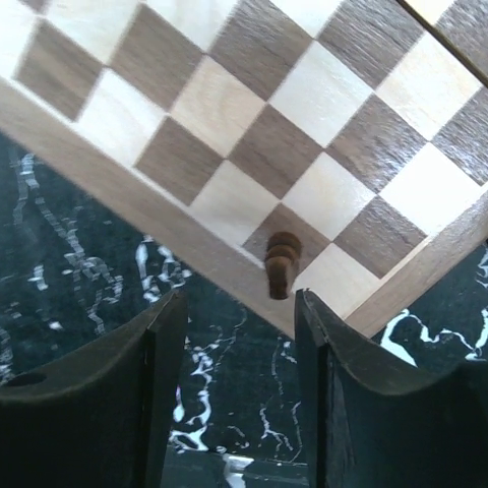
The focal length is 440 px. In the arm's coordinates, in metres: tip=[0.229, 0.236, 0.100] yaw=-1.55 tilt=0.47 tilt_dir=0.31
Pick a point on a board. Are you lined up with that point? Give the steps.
Board: at (249, 119)
Spot straight below the gripper: (261, 231)
Offset right in the image ≈ -0.005 m
Offset up in the image ≈ 0.051 m
Image right, in the arm's axes = (cos(yaw), sin(yaw)) = (cos(-1.55), sin(-1.55)) = (0.021, -1.000)
Image up, in the arm's axes = (-sin(yaw), cos(yaw)) = (1.000, 0.021)
Move = offset right * image right + offset up * image up = -0.005 * (0.021, -1.000) + 0.051 * (1.000, 0.021) = (0.051, 0.006) m
Target = tip + move = (0.229, 0.236) + (0.051, 0.006) = (0.280, 0.242) m
Distance to move = sqrt(0.051^2 + 0.006^2) = 0.051 m
Lined up (within 0.02 m)? 0.051 >= 0.02, so no
